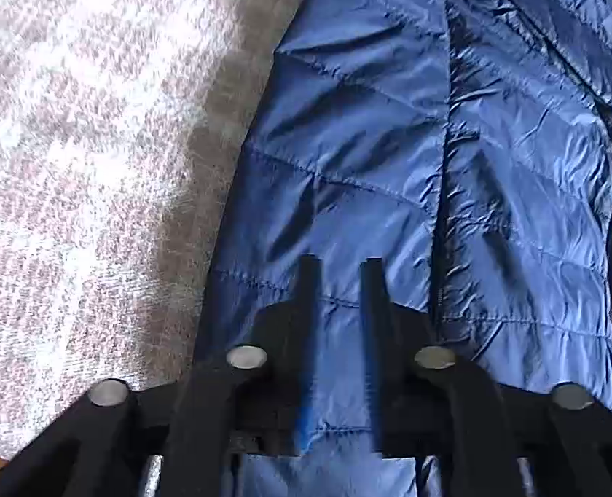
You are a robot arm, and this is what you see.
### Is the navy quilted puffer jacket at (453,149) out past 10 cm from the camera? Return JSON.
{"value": true}

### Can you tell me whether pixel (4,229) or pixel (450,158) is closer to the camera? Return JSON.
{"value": "pixel (4,229)"}

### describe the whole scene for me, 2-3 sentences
The camera looks down at a dark blue quilted garment with stitched seams and a shiny, wrinkled finish. It lies on a fuzzy-looking pinkish-beige and white patterned fabric, which shows on the left. Black gripper fingers with round silver fasteners come in from the bottom edge.

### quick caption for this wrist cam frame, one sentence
A black two-fingered gripper is held over a shiny navy quilted garment lying on a pinkish-beige and white woven surface.

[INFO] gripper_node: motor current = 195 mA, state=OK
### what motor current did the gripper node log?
The gripper node logged a motor current of 195 mA.

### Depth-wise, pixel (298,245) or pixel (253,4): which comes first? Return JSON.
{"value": "pixel (298,245)"}

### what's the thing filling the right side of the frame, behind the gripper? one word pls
Jacket

